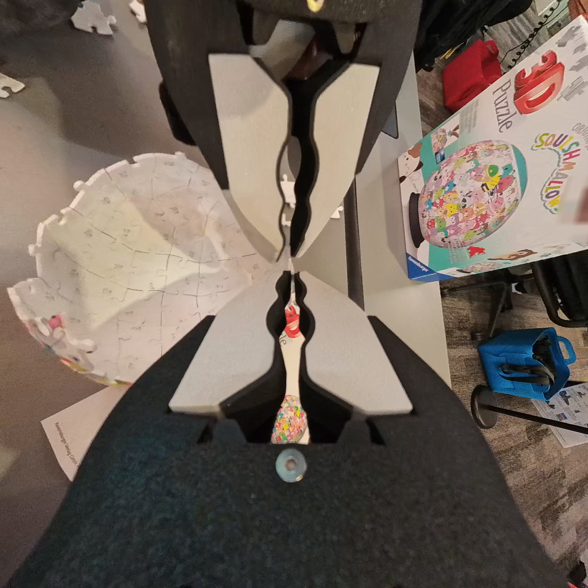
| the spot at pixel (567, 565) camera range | 1641 millimeters |
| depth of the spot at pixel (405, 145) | 396 millimeters |
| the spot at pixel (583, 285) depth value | 1094 millimeters |
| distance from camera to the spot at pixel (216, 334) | 85 millimeters |
